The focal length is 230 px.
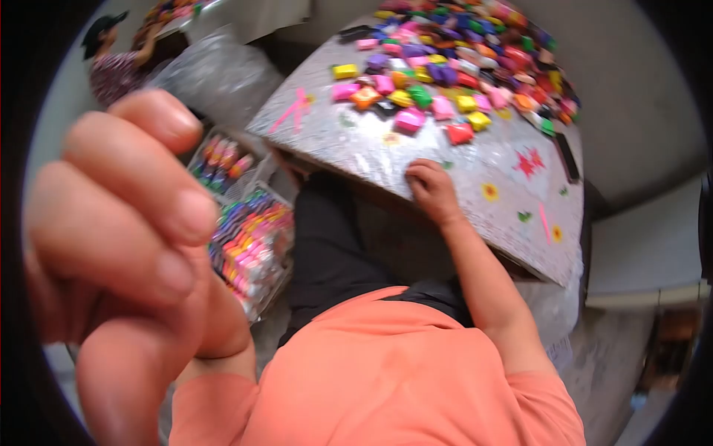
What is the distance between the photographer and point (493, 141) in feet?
1.602

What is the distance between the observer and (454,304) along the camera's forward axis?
369 millimetres

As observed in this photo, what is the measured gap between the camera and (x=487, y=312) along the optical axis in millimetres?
289

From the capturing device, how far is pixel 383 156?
1.516 feet

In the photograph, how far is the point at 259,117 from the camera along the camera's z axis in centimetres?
48.5

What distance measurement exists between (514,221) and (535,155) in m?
0.229

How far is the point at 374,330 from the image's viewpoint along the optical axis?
0.248 m

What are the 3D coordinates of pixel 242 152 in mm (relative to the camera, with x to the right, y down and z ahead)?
(-708, -416, 1089)

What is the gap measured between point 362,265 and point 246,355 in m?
0.316

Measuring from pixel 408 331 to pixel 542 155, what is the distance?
0.611 meters

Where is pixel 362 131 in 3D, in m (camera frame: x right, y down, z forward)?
(-0.016, -0.211, 0.475)

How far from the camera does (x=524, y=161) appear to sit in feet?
1.585

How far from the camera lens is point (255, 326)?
94.3 centimetres

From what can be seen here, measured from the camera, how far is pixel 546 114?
527 mm

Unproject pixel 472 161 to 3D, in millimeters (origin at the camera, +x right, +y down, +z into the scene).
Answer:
(233, -149, 467)

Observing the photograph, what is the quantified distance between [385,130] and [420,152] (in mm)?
93

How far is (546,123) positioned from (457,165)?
0.419m

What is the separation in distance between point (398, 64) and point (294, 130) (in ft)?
1.095
